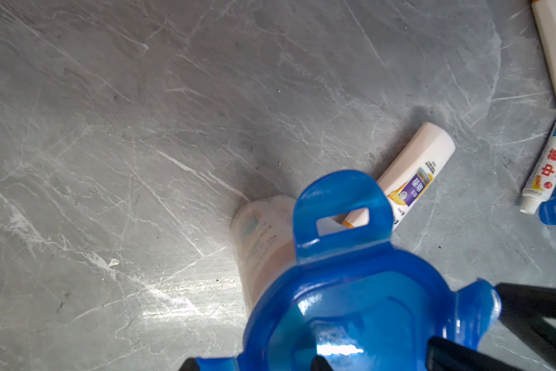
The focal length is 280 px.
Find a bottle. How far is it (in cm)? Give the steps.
Location: (405, 180)
Edges: (395, 160), (427, 186)
Size in pixels = √((427 - 395)² + (186 - 160)²) = 41 px
True size ≈ 3.4 cm
Distance from the camera = focal length · true size / size in pixels = 280 · 3.4 / 41 = 23.2 cm
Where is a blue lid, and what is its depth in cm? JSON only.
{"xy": [358, 306], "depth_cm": 9.6}
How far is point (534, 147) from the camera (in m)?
0.271
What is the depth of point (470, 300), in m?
0.105
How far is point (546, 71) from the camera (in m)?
0.255
